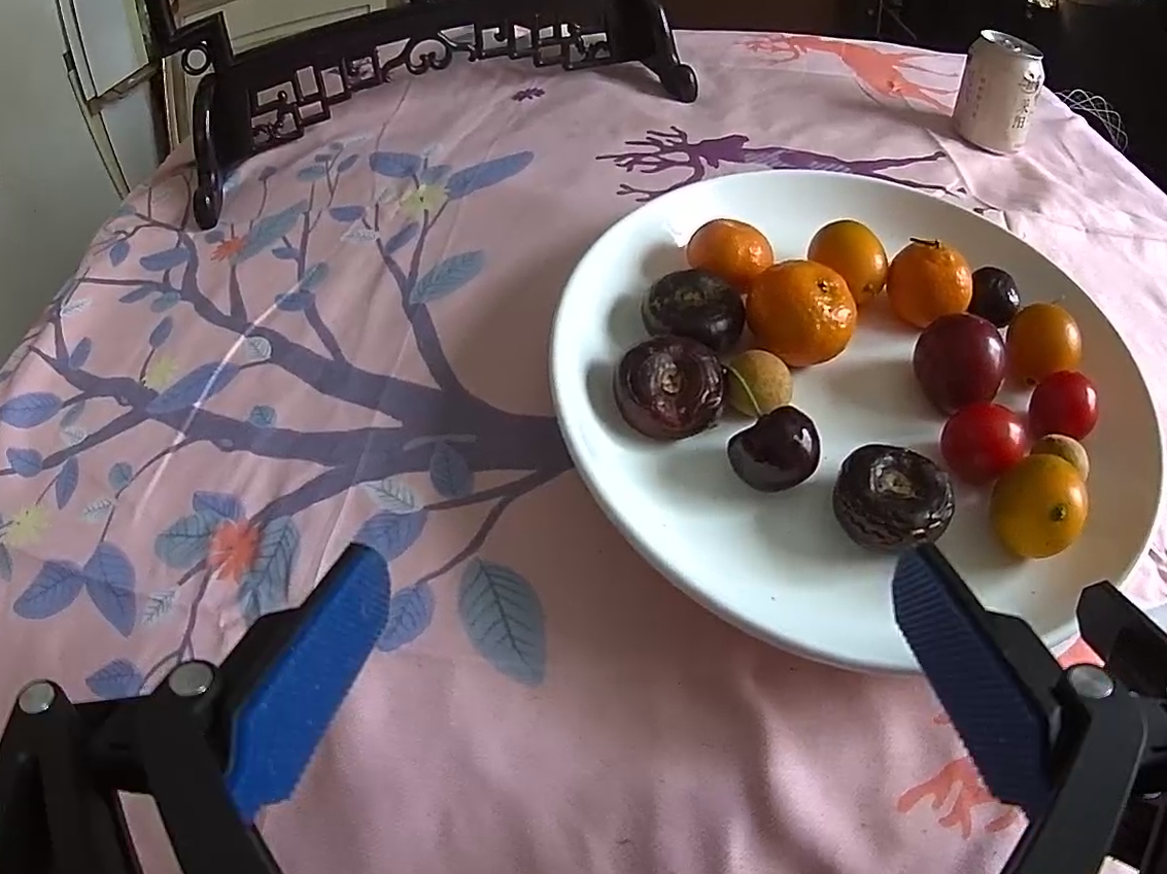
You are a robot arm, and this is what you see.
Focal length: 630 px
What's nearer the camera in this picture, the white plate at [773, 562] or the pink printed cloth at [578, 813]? The pink printed cloth.
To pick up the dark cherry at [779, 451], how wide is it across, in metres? 0.030 m.
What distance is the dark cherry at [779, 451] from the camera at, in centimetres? 20.1 cm.
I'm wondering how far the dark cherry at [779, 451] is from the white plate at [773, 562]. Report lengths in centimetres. 3.6 cm.
